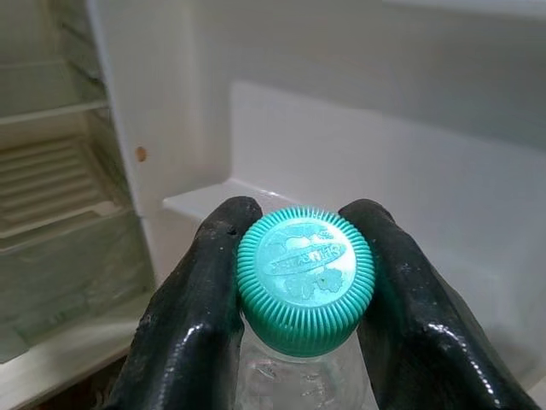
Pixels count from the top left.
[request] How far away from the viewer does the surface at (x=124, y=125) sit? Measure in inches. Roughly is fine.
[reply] 12 inches.
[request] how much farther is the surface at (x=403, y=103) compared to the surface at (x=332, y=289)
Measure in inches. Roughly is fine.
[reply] 7 inches.
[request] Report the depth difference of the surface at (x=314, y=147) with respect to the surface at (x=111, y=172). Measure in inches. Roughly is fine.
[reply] -12 inches.
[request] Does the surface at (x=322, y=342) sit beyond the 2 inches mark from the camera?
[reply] Yes.
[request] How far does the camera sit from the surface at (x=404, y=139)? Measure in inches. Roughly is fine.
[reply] 10 inches.
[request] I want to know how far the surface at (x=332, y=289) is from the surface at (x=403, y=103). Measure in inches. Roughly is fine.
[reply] 8 inches.
